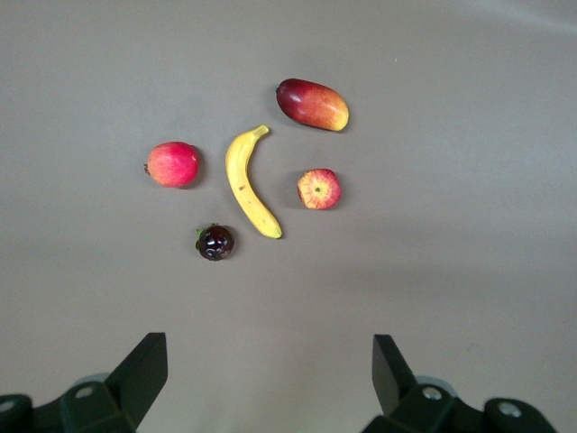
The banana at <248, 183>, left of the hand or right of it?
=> left
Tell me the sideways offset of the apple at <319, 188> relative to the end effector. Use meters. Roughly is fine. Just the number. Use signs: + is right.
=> 0.05
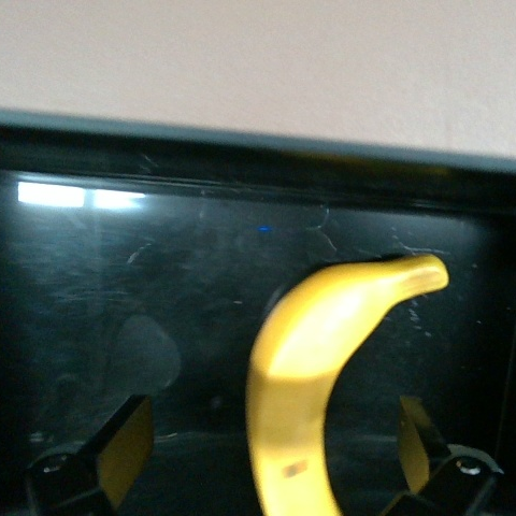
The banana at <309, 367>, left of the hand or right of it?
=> right
